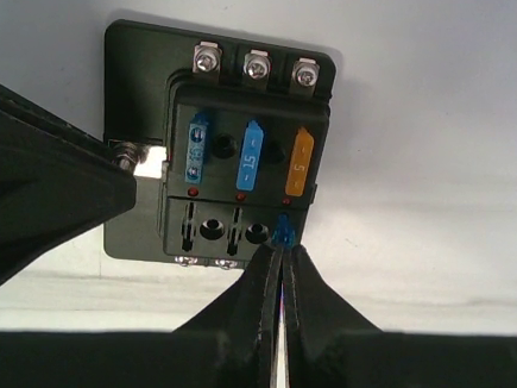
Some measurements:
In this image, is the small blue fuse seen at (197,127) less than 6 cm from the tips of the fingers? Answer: yes
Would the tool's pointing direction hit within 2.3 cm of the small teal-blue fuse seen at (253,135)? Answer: no
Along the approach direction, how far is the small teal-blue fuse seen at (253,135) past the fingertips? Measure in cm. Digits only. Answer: 1.7
